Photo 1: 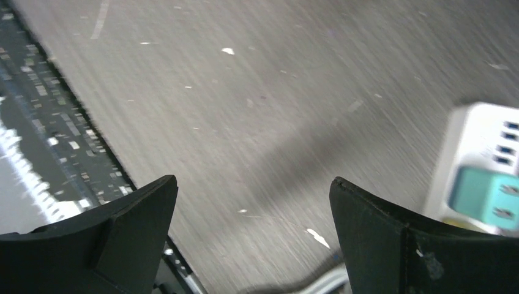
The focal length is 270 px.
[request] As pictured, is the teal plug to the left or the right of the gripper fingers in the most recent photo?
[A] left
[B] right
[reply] B
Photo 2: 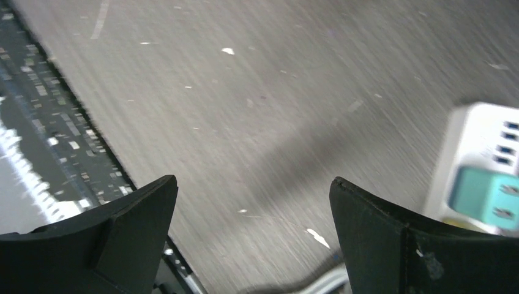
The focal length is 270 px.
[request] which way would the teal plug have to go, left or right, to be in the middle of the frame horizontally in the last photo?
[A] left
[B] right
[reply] A
